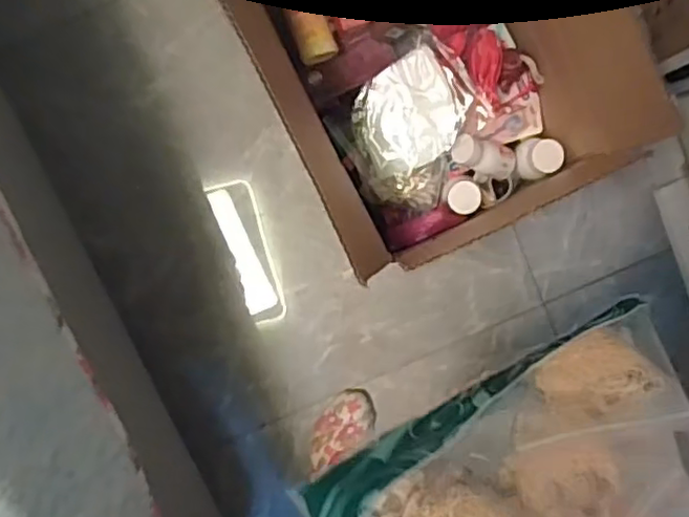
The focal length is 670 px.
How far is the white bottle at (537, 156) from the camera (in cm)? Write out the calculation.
Edge pixels: (516, 158), (565, 158)
Real size: about 6.1 cm
Size in the image = 565 - 516 = 49 px
Distance = focal length * real size / size in the image = 670 * 6.1 / 49 = 83.4 cm
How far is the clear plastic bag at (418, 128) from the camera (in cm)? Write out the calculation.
Edge pixels: (419, 45), (419, 210)
Real size: about 19.3 cm
Size in the image = 210 - 45 = 165 px
Distance = focal length * real size / size in the image = 670 * 19.3 / 165 = 78.4 cm
